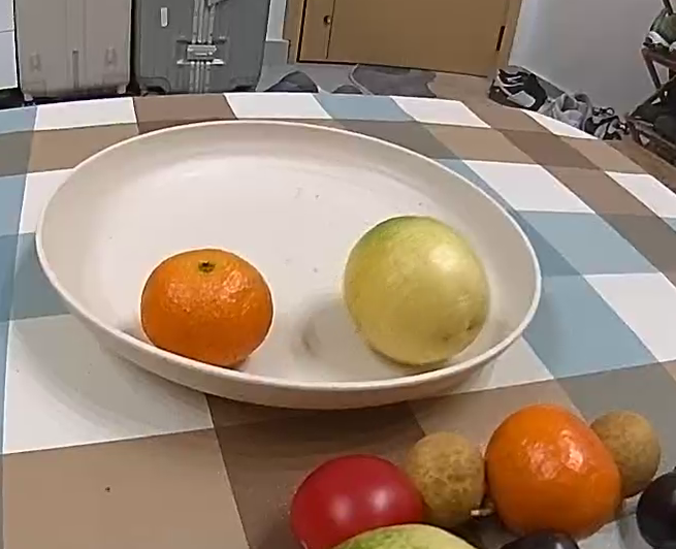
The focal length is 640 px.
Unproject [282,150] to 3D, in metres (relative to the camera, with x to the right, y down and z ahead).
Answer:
(-0.036, -0.083, 0.416)

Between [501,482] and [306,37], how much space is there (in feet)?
10.352

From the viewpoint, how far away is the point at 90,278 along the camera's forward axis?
28.9 centimetres

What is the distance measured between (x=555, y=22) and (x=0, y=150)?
3.324m

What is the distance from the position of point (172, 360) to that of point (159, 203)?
167mm

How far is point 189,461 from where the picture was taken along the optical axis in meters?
0.219

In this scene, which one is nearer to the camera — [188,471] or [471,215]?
[188,471]

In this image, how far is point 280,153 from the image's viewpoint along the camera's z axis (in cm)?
41.5

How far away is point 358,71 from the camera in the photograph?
3143mm

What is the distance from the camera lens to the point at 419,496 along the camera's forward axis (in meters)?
0.188

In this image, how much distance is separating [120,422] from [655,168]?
6.714 feet

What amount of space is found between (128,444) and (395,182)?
24.9cm

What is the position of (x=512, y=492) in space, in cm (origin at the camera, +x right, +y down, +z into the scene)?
(5.8, 6.9, 19.4)

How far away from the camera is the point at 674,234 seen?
1.591 ft

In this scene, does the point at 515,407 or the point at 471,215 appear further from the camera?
the point at 471,215

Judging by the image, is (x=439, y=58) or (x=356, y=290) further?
(x=439, y=58)

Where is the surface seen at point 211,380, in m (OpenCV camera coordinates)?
(-0.044, 0.037, 0.217)

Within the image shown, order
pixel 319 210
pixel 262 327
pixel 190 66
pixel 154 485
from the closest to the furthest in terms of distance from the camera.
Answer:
pixel 154 485, pixel 262 327, pixel 319 210, pixel 190 66

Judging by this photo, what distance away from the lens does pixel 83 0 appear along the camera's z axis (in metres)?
1.773

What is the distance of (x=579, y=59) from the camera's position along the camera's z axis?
2.970 m

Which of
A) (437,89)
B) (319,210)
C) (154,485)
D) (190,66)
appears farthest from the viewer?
(437,89)

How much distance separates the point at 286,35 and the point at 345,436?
3082mm

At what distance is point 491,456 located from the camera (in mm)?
207
